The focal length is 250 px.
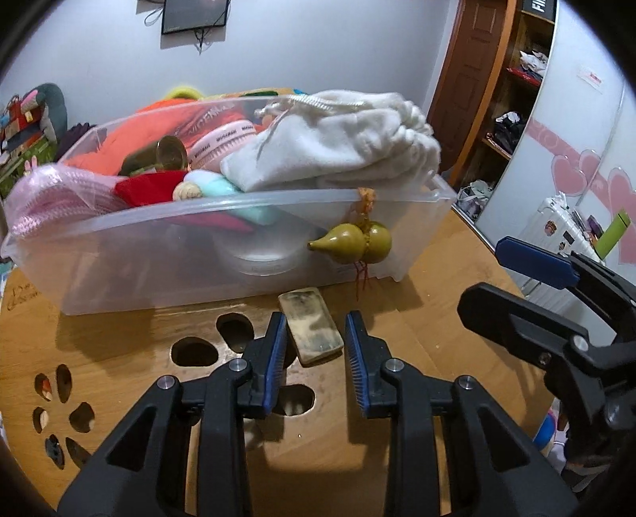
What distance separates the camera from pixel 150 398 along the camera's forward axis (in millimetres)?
54

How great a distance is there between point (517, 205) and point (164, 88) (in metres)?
2.171

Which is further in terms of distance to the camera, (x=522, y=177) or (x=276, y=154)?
(x=522, y=177)

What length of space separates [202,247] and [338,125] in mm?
75

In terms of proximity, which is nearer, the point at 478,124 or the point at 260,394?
the point at 260,394

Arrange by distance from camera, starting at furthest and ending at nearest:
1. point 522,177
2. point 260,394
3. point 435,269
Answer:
1. point 522,177
2. point 435,269
3. point 260,394

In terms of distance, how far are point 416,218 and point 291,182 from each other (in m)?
0.063

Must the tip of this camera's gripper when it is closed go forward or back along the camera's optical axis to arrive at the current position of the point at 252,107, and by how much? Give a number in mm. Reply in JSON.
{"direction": "forward", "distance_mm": 49}

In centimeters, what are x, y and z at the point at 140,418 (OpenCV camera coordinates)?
(-5.3, 4.8, 4.6)

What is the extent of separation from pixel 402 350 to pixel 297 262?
8.2 centimetres

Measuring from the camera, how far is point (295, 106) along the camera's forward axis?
91mm

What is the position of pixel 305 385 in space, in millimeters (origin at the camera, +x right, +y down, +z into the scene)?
(-6, 65, 112)

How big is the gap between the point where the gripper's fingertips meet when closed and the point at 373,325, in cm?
3.6

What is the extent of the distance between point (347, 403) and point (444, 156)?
238.0 centimetres

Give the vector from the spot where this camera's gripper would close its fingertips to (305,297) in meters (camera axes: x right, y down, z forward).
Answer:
(-0.007, -0.013, 0.001)

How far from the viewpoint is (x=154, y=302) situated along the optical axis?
0.116m

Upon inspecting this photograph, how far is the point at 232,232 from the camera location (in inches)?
3.58

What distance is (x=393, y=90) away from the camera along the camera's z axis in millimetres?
1726

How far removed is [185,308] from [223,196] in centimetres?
8.1

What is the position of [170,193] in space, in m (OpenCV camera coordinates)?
(-0.084, -0.036, 0.117)

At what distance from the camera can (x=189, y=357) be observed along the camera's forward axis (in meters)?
0.112

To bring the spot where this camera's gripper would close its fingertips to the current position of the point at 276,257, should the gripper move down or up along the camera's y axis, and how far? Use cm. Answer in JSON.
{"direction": "up", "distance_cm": 3.4}

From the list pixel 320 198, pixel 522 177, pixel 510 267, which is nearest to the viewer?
pixel 320 198

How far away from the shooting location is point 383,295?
15.7 centimetres

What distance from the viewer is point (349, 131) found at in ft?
0.287

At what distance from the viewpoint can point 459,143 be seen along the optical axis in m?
1.725

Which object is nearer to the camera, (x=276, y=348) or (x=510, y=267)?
(x=276, y=348)
